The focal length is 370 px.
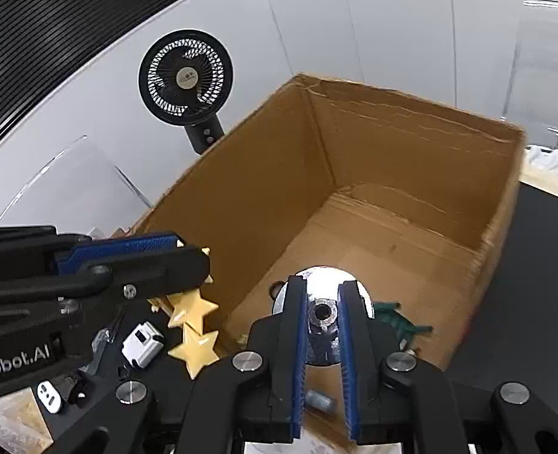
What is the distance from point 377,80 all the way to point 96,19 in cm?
113.3

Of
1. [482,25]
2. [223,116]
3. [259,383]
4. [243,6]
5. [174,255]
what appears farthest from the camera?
[223,116]

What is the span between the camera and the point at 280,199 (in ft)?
1.59

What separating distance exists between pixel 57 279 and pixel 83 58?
49.69 inches

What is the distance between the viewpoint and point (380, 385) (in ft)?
0.25

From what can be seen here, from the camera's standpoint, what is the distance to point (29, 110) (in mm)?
994

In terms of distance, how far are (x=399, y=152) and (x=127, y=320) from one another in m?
0.48

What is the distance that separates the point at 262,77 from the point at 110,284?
172.4cm

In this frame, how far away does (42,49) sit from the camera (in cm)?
93.3

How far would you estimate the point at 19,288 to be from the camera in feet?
0.31

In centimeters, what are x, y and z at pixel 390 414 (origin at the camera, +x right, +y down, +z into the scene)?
(2.2, 4.0, 6.9)

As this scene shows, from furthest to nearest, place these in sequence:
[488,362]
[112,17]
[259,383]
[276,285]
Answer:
[112,17] > [276,285] > [488,362] > [259,383]

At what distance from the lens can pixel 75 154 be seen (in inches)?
33.37

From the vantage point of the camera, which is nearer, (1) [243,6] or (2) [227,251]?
(2) [227,251]

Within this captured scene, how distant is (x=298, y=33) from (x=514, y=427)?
1.72 meters

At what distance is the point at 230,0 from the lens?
1354mm

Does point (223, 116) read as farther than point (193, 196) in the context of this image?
Yes

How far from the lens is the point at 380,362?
0.08 meters

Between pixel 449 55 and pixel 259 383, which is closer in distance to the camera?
pixel 259 383

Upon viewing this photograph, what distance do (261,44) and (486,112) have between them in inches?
40.80

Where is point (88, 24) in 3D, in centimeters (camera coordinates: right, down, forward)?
(-66.3, -65.6, 100.7)

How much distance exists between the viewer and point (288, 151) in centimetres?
46.0

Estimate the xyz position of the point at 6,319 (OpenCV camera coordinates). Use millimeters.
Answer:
(-76, 27, 82)
